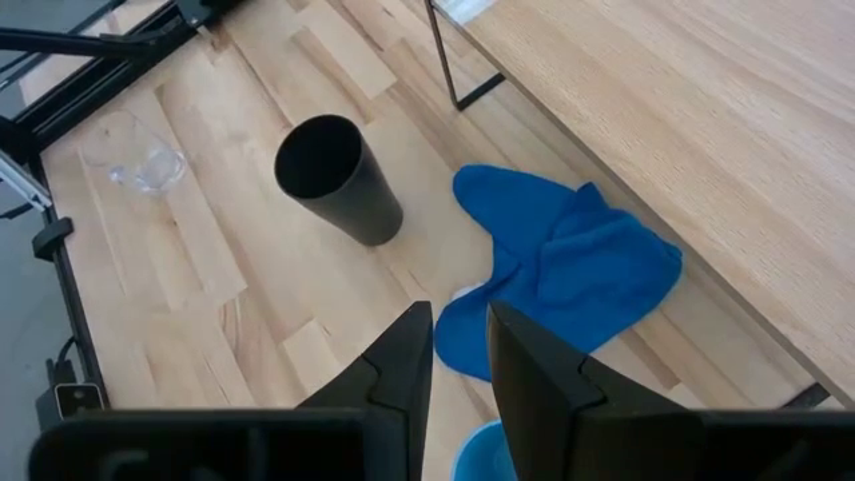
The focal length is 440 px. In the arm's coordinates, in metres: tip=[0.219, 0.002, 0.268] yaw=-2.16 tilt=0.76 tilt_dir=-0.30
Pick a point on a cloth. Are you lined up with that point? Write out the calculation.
Cloth: pixel (561, 267)
Where the gripper would land if lowered vertically: (526, 380)
Gap right in the picture ≈ 0.038 m
Gap up in the picture ≈ 0.090 m
Picture right, in the arm's axes = (cos(yaw), sin(yaw)) = (cos(-2.16), sin(-2.16)) = (-0.556, -0.831)
Picture up, in the arm's axes = (-sin(yaw), cos(yaw)) = (0.831, -0.556)
Move = gap right × picture right + gap up × picture up = 0.038 × (-0.556, -0.831) + 0.090 × (0.831, -0.556) = (0.054, -0.082) m
Goal = tip + move = (0.219, 0.002) + (0.054, -0.082) = (0.273, -0.080) m
Length of the move = √(0.054² + (-0.082)²) = 0.098 m
Lined up (within 0.02 m)? 0.098 ≥ 0.02, so no
